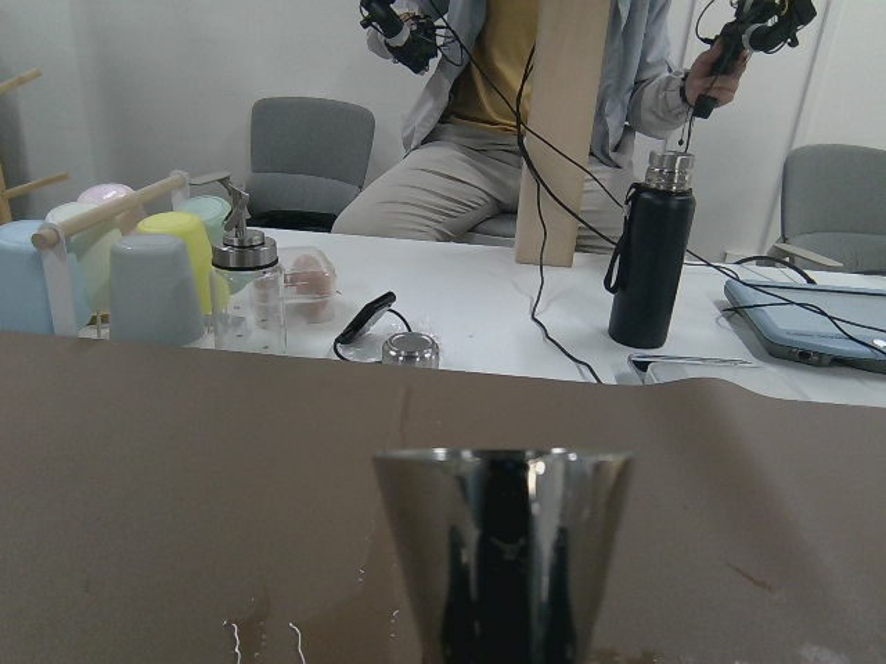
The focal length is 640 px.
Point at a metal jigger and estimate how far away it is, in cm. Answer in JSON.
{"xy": [503, 533], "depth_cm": 13.3}
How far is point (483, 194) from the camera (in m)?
1.350
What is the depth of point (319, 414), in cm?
40.8
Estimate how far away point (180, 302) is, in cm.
52.6
